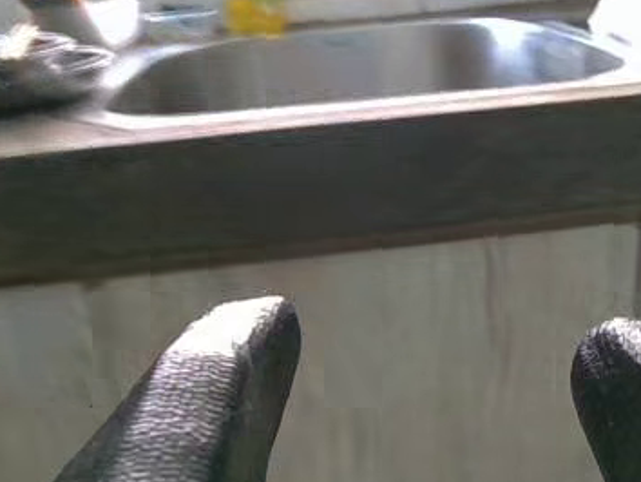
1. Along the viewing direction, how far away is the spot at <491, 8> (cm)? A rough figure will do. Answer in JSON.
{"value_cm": 98}
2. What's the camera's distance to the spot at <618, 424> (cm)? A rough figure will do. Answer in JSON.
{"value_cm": 9}
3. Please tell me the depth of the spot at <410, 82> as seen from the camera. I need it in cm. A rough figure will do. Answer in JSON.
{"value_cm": 96}
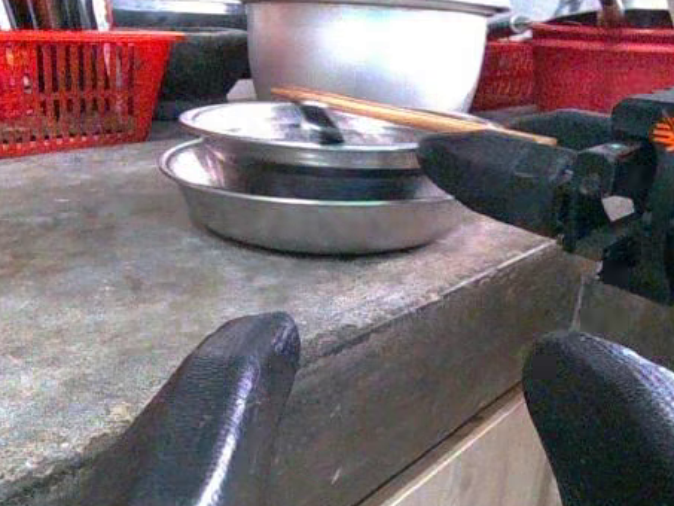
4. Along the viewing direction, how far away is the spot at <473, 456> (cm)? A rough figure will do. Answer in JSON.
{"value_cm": 31}
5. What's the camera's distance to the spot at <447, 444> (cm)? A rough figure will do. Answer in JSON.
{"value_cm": 29}
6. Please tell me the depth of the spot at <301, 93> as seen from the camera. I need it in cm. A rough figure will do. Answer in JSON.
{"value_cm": 37}
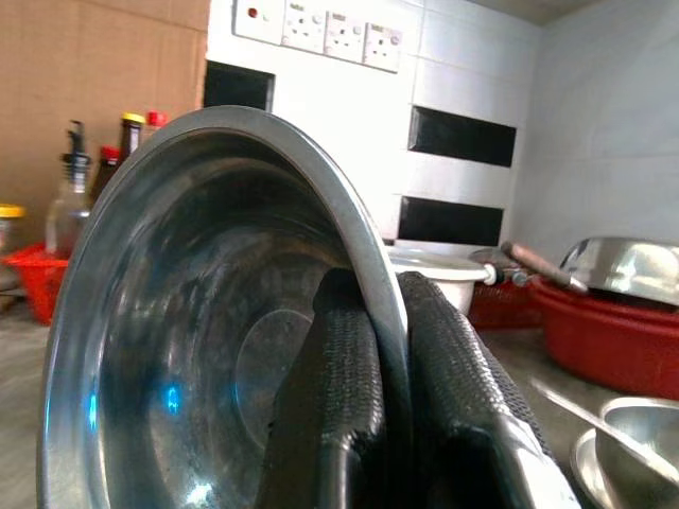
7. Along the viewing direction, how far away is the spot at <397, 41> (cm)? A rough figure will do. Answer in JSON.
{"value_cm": 89}
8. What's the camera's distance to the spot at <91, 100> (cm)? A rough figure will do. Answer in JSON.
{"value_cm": 69}
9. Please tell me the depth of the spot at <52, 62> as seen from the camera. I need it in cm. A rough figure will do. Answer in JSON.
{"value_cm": 66}
